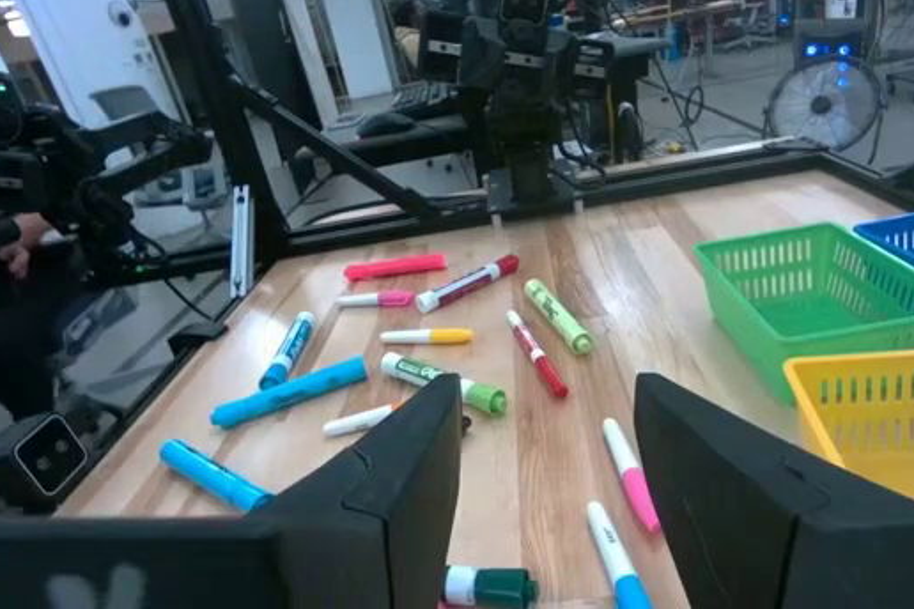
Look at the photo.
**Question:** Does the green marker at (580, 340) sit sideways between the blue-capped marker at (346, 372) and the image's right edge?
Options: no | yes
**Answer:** yes

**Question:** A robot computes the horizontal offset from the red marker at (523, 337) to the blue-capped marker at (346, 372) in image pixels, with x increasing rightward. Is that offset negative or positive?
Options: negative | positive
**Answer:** negative

